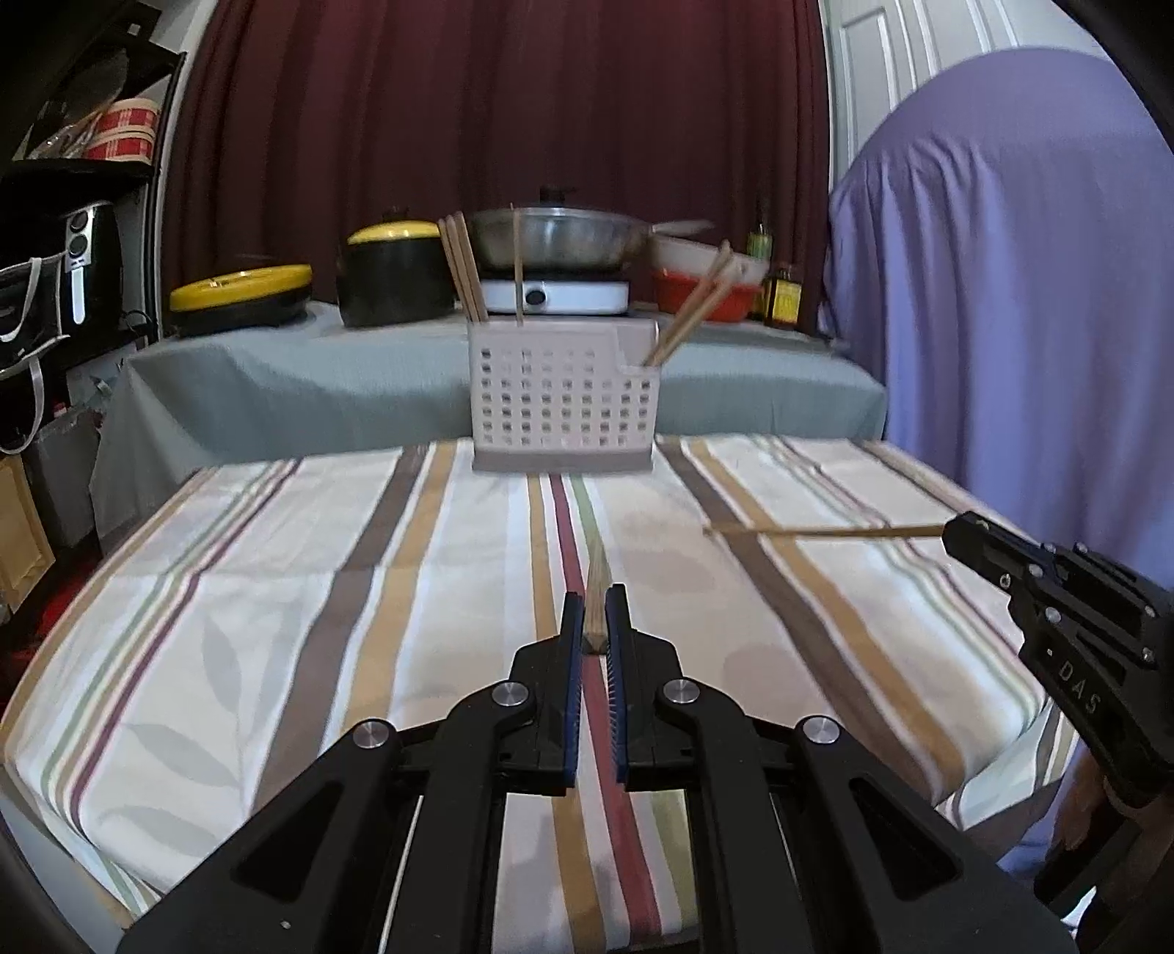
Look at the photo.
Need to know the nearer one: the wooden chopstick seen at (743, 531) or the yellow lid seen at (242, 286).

the wooden chopstick

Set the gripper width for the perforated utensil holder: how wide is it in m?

0.18 m

